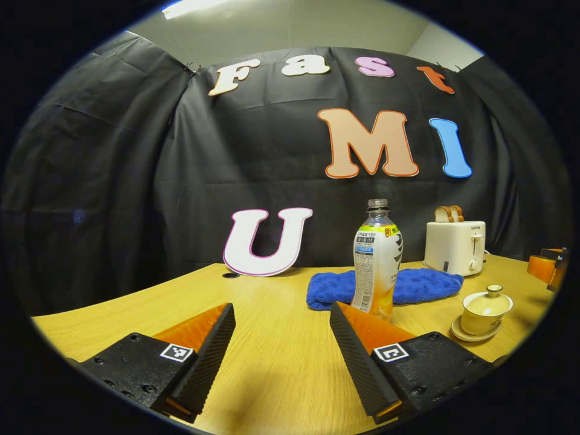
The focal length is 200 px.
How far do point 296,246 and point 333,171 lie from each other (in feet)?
1.109

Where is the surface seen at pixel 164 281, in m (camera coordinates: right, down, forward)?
(-0.599, 0.344, 0.740)

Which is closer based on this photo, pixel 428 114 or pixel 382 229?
pixel 382 229

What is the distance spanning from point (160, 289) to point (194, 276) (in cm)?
16.9

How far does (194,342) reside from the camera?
0.247 feet

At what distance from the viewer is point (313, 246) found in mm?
773

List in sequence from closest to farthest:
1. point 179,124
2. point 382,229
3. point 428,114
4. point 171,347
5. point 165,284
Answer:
1. point 171,347
2. point 382,229
3. point 165,284
4. point 428,114
5. point 179,124

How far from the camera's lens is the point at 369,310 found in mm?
224

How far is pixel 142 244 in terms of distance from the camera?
2.145ft

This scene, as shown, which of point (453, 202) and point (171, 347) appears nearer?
point (171, 347)

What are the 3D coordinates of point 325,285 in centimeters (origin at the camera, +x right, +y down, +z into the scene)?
(8.0, 17.1, 40.0)

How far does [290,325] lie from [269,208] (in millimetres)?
594

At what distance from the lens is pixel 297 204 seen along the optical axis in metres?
0.780

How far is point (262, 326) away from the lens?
0.279 metres

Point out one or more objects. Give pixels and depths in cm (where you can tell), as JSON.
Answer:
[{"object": "table", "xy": [272, 362], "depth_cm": 17.7}, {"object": "white toaster", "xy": [455, 246]}, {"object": "blue cloth", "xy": [417, 285], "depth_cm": 33.3}, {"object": "cup", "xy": [483, 311]}, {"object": "bottle", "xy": [377, 260], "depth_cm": 22.0}]

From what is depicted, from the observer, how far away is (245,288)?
484 millimetres

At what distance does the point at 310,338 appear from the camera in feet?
0.776

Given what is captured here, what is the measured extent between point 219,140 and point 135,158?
423 mm
